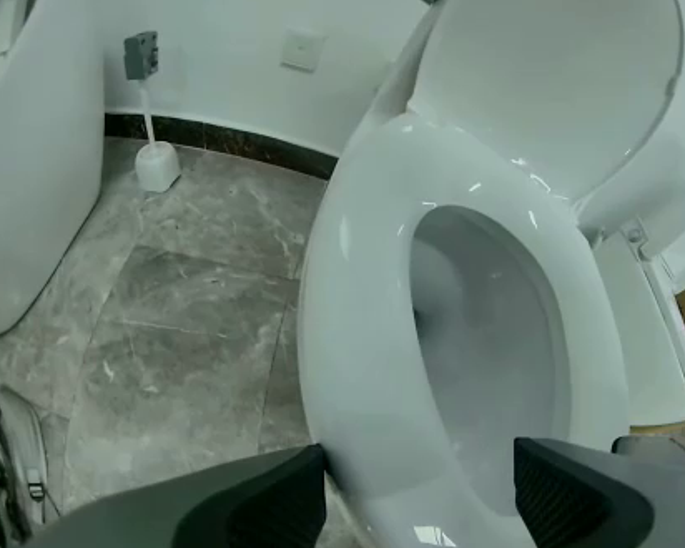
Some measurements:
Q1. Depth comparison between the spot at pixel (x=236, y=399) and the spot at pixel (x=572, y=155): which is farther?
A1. The spot at pixel (x=236, y=399) is the more distant one.

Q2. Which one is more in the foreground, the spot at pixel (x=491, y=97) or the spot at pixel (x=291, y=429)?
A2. The spot at pixel (x=491, y=97) is in front.

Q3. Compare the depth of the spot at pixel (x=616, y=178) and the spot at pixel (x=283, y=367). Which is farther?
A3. The farther one is the spot at pixel (x=283, y=367).

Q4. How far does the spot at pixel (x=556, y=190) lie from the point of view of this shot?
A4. I'd estimate 0.303 m.

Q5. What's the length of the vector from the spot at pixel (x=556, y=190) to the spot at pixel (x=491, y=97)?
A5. Close to 0.176 m.

